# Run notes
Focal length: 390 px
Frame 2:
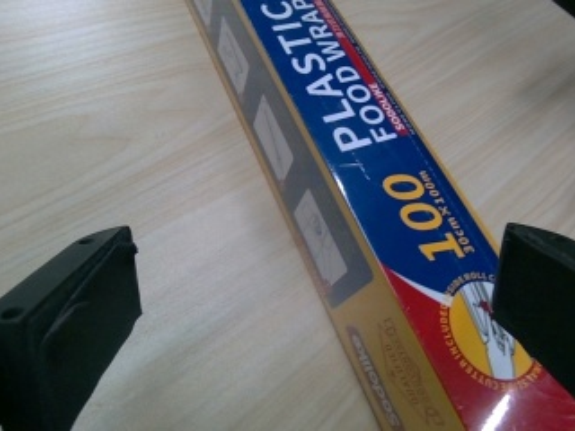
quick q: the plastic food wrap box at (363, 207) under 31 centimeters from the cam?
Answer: yes
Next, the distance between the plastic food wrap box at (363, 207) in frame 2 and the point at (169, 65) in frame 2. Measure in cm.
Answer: roughly 14.5 centimeters
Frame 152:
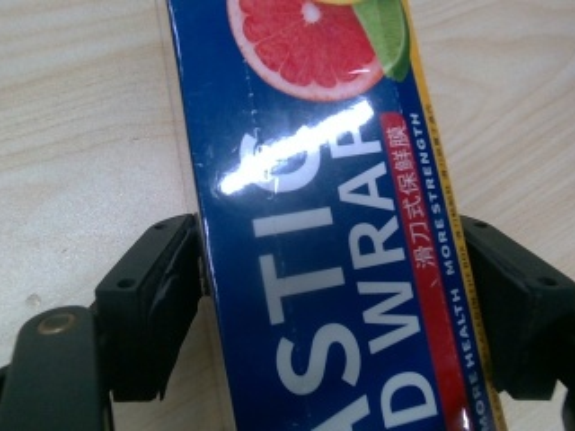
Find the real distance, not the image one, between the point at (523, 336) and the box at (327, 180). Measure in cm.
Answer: roughly 4.1 centimeters
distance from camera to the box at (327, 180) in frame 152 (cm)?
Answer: roughly 6.9 centimeters
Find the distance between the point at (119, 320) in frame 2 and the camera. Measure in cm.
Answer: roughly 8.1 centimeters
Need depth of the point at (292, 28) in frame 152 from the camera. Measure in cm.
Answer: roughly 7.2 centimeters
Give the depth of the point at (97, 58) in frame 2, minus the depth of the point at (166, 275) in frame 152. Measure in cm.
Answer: 13.0 centimeters
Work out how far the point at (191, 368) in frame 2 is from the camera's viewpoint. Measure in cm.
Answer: roughly 14.6 centimeters
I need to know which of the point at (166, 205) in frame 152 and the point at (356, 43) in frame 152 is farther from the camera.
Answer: the point at (166, 205) in frame 152
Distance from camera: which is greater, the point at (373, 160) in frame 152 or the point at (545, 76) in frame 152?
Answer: the point at (545, 76) in frame 152
